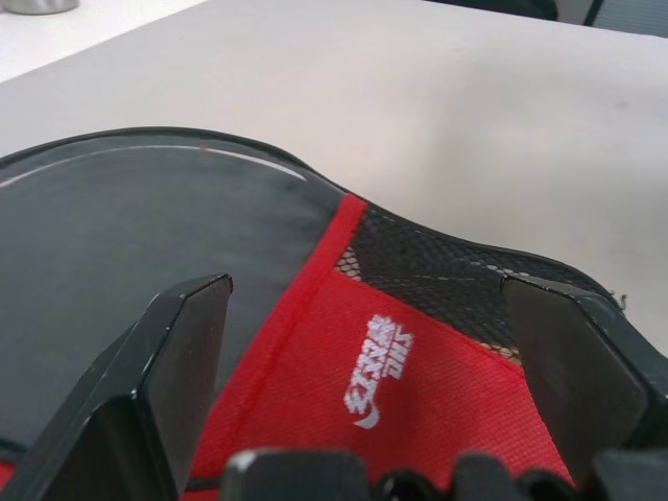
the spot at (119,392) further from lens than the spot at (334,429)
True or false?
=> false
Report the depth value at the spot at (554,296).
=> It's about 8.1 cm away.
What is the depth separation between the spot at (190,283) and the spot at (246,429), the farther of the two?
=> Looks like 2.4 cm.
Camera-to-spot at (328,356) range?
=> Around 12.8 cm.
What's the distance to the spot at (124,378) from the camera position?
=> Close to 6.0 cm.
Between the spot at (246,429) and the spot at (334,429), how far is it?
=> About 2.4 cm apart.
How far off is the spot at (554,296) from the spot at (119,392)?
=> roughly 7.9 cm
